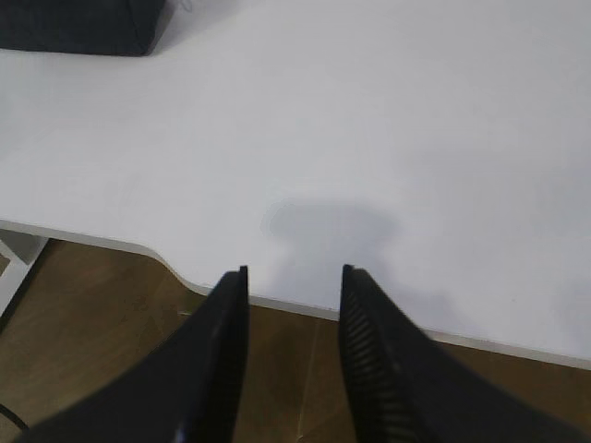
In the actual world, pixel column 124, row 236 is how far from pixel column 321, row 281?
Answer:
15.9 cm.
Guess how far pixel column 115, row 203 is from the lens.
Answer:
37.5 cm.
Need to know if pixel column 59, row 421 is further from the camera than pixel column 321, row 281. Reply YES or NO.
Answer:
NO.
What's the distance from my viewpoint to pixel column 348, row 241?
Answer:
35.8 cm.
Which lies at a shorter distance from the camera: pixel column 249, row 72 or pixel column 169, row 380?
Answer:
Pixel column 169, row 380.
